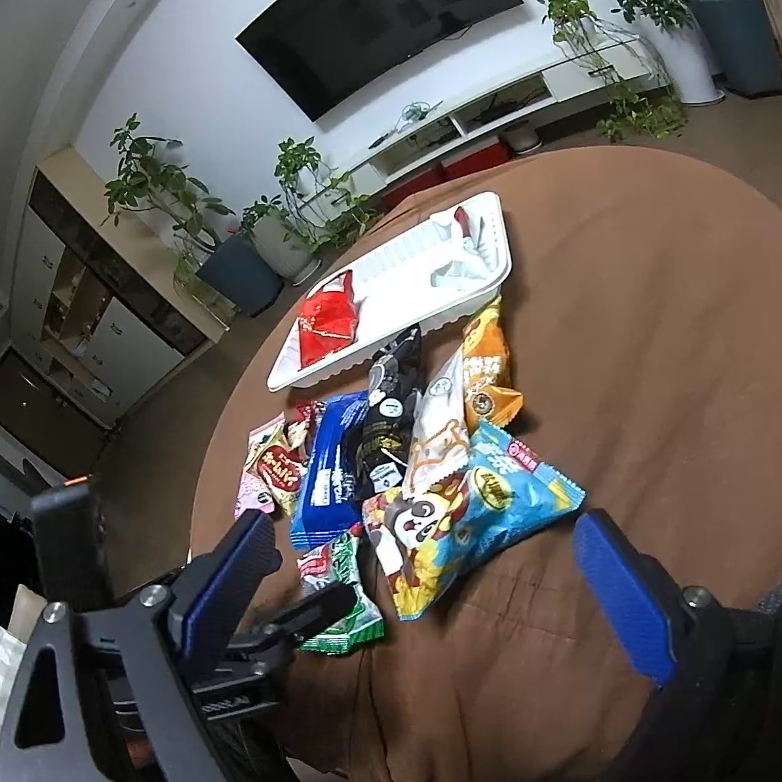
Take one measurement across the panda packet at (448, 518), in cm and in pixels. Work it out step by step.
Actual size ≈ 9.3 cm
Opposite edges: (381, 565), (538, 458)
Size in the image = sqrt((538 - 381)^2 + (565 - 458)^2) = 190 px
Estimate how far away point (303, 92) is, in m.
1.60
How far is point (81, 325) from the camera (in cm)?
276.9
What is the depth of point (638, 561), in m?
0.08
